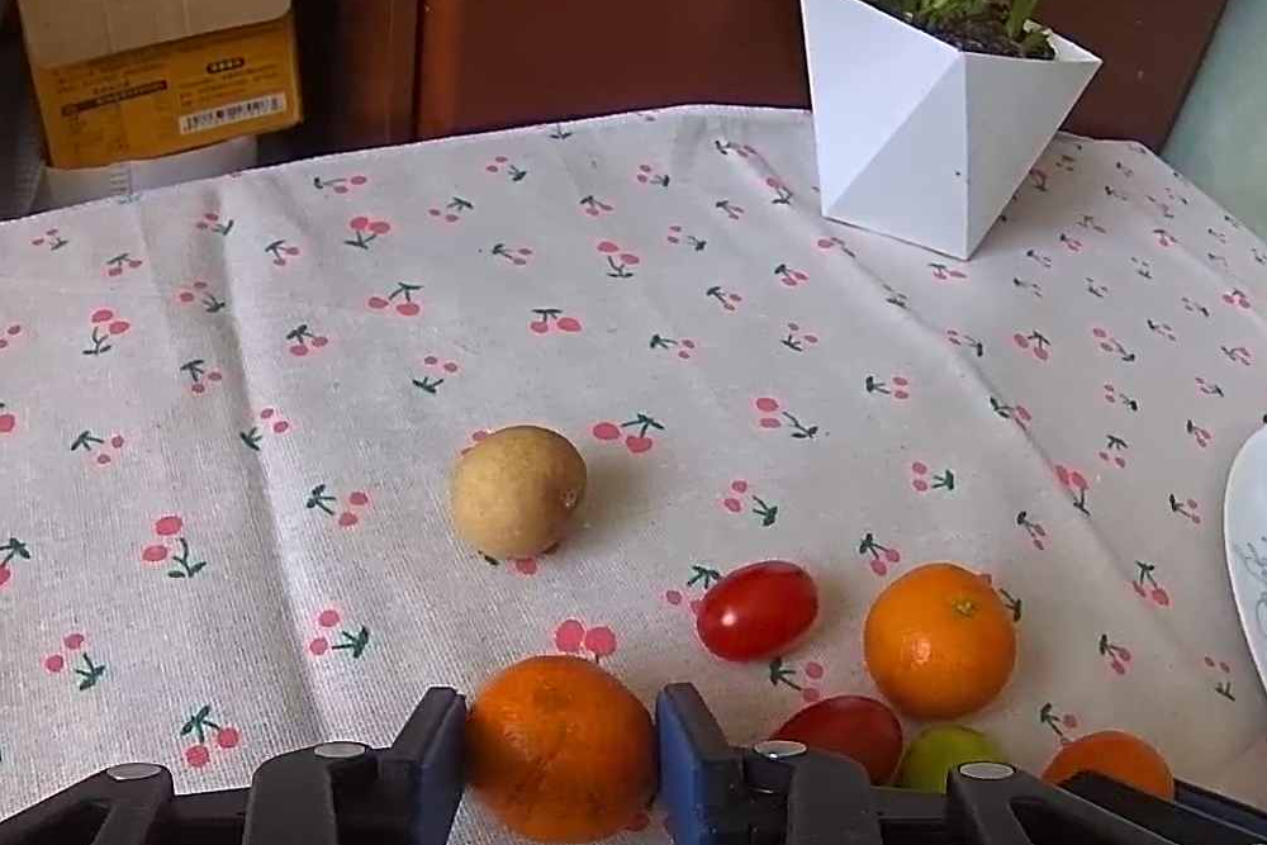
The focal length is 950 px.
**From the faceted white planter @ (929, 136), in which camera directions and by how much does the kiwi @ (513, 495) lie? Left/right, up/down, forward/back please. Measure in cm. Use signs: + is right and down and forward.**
(-12.8, +11.6, -9.3)

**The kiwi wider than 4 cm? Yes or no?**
no

